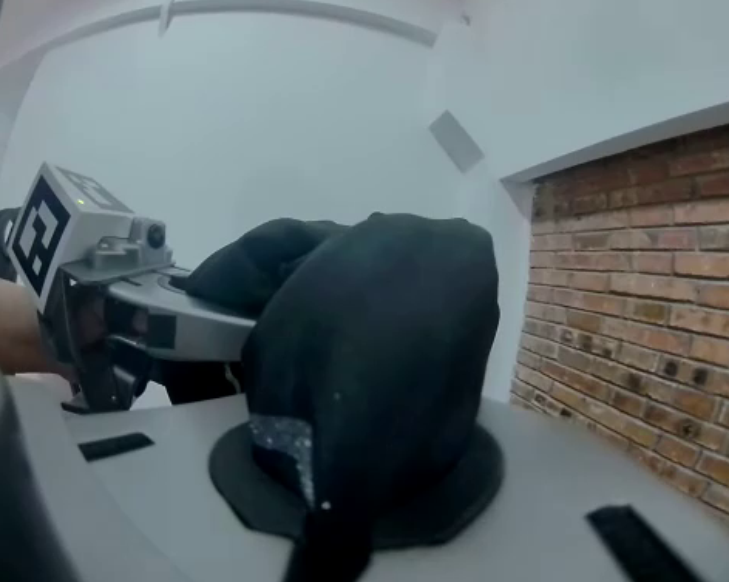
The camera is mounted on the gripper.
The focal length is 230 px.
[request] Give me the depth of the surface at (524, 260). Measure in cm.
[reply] About 75.7 centimeters.
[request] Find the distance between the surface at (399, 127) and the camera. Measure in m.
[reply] About 0.743 meters.
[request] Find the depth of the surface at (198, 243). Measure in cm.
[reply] About 64.2 centimeters.
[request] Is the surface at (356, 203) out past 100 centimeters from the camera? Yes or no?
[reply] No.
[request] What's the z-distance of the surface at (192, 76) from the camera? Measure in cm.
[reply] About 53.0 centimeters.
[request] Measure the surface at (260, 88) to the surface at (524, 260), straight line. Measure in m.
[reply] About 1.150 meters.
